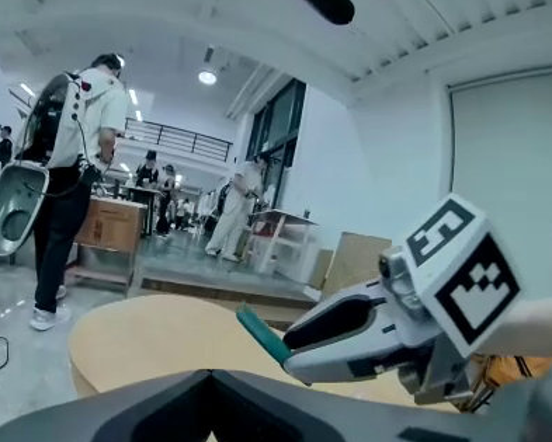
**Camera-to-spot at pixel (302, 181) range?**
345 centimetres.

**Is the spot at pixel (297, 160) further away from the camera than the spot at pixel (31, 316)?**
Yes.

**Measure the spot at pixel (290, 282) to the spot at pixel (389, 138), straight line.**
189 centimetres.

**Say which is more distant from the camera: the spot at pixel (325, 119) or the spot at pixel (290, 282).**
The spot at pixel (325, 119).

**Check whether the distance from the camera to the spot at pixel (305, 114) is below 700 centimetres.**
Yes.

